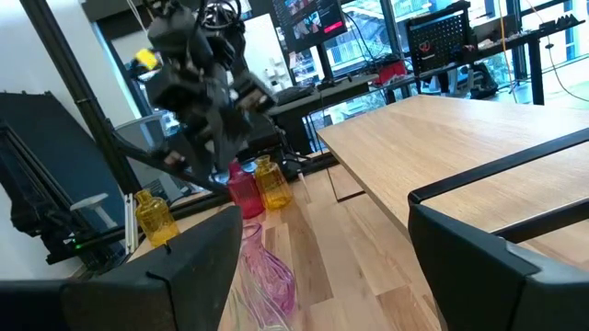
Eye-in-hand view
Give the two-axis move, ignoring depth, that centers the gripper on the purple vase located at (271, 274). Use a full sentence.
Depth aside, aligning with the purple vase located at (271, 274) needs a move of 49 mm to the left and 209 mm down.
Let me know the depth of the purple vase located at (271, 274). Use a full sentence.
The depth of the purple vase located at (271, 274) is 382 mm.
